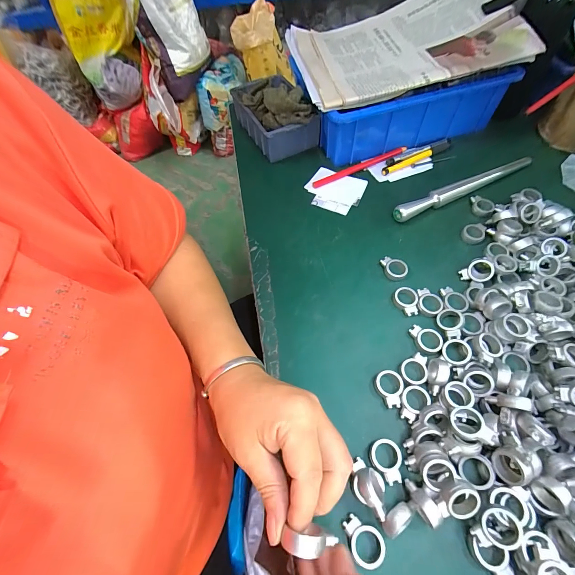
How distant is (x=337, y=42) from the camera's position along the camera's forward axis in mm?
476

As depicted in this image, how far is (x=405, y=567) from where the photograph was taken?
0.228m

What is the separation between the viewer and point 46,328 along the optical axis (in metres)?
0.145

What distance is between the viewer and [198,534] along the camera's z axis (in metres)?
0.292

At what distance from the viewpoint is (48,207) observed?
0.155 meters

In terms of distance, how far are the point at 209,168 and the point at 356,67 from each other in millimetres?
1424

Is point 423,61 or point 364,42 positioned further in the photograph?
point 364,42

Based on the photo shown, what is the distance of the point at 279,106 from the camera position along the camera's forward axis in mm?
433

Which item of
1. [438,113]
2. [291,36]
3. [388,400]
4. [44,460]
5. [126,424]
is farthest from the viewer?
[291,36]

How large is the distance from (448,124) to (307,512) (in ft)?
1.728

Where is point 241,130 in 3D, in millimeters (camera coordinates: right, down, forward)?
(-83, -283, 539)

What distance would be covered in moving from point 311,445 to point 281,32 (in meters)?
2.857

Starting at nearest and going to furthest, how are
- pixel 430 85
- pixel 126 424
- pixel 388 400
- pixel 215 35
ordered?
pixel 126 424
pixel 388 400
pixel 430 85
pixel 215 35

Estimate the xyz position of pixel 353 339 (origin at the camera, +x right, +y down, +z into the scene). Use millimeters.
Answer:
(72, 56, 316)

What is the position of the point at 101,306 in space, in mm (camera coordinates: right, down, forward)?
(-105, 11, 170)

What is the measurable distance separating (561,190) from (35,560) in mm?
597

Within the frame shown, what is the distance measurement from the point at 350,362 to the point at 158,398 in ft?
0.600

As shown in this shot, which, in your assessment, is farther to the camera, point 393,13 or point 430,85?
point 393,13

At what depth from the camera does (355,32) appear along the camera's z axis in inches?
18.41

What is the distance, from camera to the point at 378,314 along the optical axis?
0.334 m

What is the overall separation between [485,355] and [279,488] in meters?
0.228

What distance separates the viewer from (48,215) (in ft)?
0.505

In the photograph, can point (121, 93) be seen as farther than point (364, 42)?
Yes
